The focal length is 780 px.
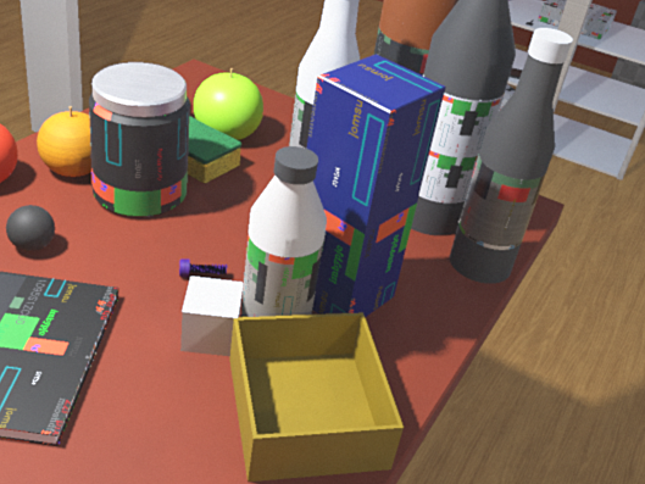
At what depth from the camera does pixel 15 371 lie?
0.555 m

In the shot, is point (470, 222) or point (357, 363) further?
point (470, 222)

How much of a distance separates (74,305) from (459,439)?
3.797ft

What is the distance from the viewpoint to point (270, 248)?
1.831ft

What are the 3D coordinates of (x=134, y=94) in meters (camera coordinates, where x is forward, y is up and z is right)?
(0.675, 0.128, -0.163)

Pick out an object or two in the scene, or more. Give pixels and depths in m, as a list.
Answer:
- ball (31, 228): 0.652 m
- box (368, 176): 0.563 m
- tray (311, 394): 0.586 m
- bottle (511, 167): 0.656 m

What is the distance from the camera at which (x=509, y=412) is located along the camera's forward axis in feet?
5.541

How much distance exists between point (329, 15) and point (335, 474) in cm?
38.8

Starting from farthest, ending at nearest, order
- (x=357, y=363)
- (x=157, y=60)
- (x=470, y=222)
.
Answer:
(x=157, y=60), (x=470, y=222), (x=357, y=363)

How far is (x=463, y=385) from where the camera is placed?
1.734 m

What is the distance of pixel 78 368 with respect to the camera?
22.23 inches

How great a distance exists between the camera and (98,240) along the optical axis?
701 millimetres

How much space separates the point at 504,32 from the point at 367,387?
0.324 meters

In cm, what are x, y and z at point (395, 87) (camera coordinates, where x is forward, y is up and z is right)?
(56.0, 11.1, 5.2)

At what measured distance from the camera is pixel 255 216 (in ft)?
1.838

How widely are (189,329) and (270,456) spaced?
130mm

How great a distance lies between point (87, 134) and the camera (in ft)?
2.442

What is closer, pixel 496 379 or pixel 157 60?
pixel 496 379
